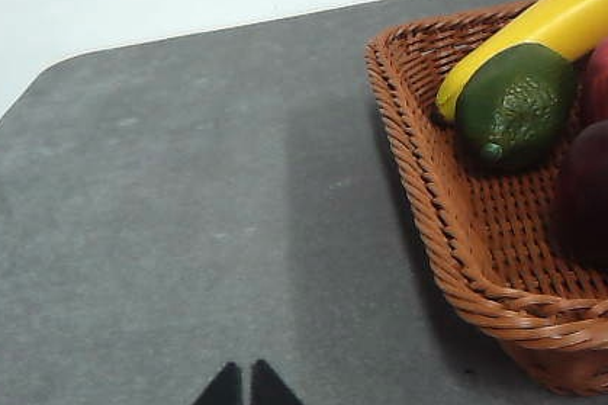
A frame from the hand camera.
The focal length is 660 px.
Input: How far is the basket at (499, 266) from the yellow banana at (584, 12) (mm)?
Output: 172
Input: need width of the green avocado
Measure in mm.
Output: 52
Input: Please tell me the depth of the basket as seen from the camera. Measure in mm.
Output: 298
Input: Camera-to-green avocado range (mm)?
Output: 327
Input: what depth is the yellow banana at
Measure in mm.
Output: 370
